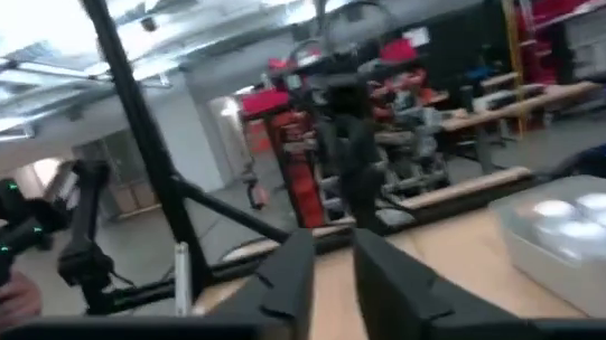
From the camera, how far is point (x=481, y=270)?
1) 0.937 m 2) 0.159 m 3) 0.518 m 4) 0.287 m

3

Taking point (x=482, y=120) as the reference, how far behind it is point (x=220, y=159) in depth?
1) 1.169 m 2) 2.332 m 3) 0.586 m

2

Which is closest to the camera between point (x=543, y=267) and point (x=456, y=205)?
1) point (x=456, y=205) 2) point (x=543, y=267)

2

Checking: how far is point (x=220, y=159) from point (x=389, y=247)?
1) 9.844 m 2) 5.197 m

2

For this image, determine the depth of point (x=389, y=247).
1) 0.200 m 2) 0.302 m 3) 0.132 m 4) 0.087 m

4

Camera distance of point (x=585, y=74)?
1) 6.881 m 2) 2.490 m 3) 11.440 m 4) 4.139 m

2

